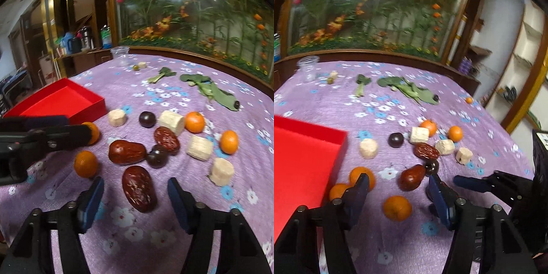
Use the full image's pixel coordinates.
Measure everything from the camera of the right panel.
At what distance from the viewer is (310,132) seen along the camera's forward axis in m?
0.170

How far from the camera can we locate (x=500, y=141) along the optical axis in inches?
14.90

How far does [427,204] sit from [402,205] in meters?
0.054

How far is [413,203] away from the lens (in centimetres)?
16.2

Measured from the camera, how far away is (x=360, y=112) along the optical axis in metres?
0.266

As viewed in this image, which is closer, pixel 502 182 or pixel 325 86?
pixel 502 182

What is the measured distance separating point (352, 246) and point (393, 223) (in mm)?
61

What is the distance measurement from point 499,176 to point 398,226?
156 mm

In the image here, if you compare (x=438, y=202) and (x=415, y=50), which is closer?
(x=438, y=202)

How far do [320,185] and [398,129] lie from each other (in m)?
0.178

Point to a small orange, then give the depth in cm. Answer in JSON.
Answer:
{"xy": [397, 208], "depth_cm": 12.5}

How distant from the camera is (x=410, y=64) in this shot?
1242mm

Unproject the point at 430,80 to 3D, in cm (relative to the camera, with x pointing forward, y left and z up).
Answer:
(59.1, -9.9, 27.4)

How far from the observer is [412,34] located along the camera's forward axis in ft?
3.548

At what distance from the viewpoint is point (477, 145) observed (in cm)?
31.6

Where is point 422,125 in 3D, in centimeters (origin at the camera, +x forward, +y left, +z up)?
(26.1, -2.3, 2.4)

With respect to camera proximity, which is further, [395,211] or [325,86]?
[325,86]

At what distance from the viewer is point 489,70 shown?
4.445ft
